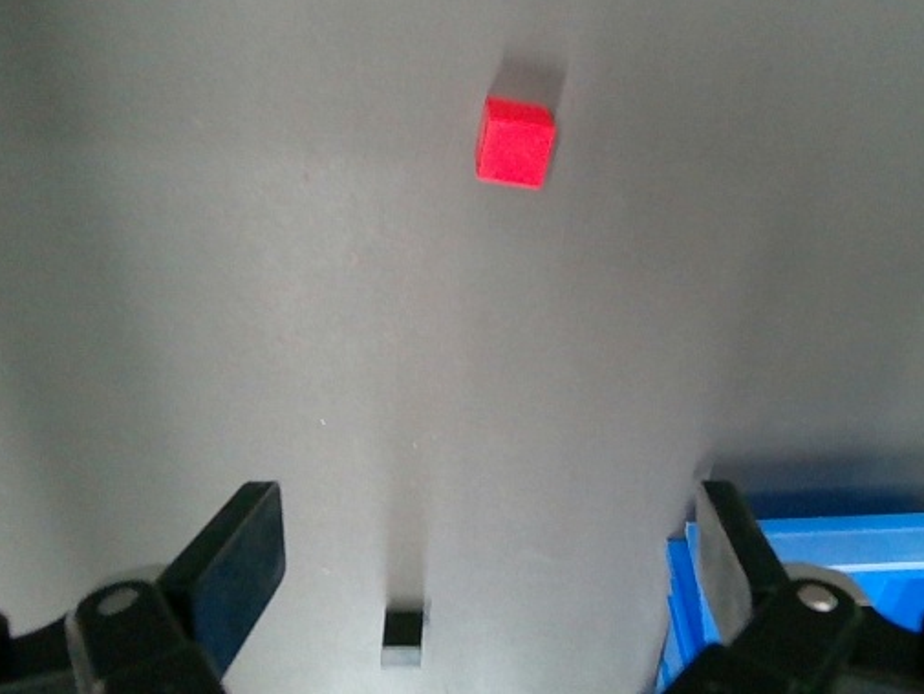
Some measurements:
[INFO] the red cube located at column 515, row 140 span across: 3.9 centimetres
